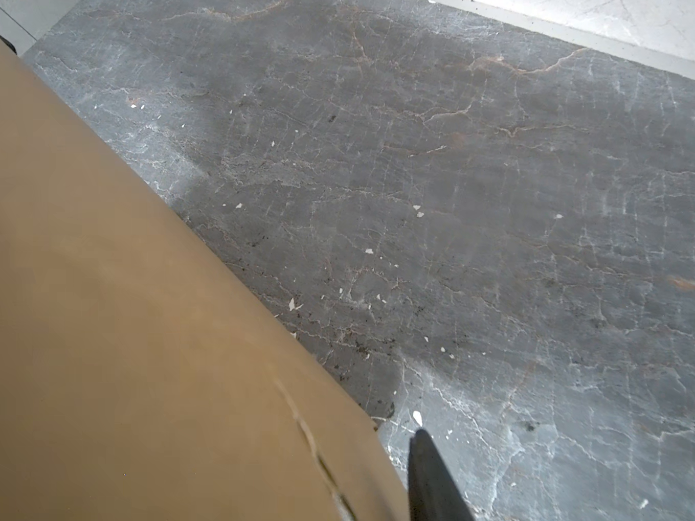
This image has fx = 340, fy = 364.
How far away does the surface at <630, 395> sit from the point where this was shot (cm)? Leave out the unit. 21
Does the surface at <612, 477> or the surface at <282, 221> sit farther from the camera? surface at <282, 221>
the depth at the surface at <511, 265> (cm)? Leave out the unit. 25
What is the Euclidean distance between the surface at <634, 393> and the surface at <282, 221> (cm)? Leave out the unit. 29
Camera-wise, the surface at <637, 195> or the surface at <331, 144>, which is closer? surface at <637, 195>
Guess how far the surface at <634, 393> is from the lens. In cm, please. Leave out the unit. 21
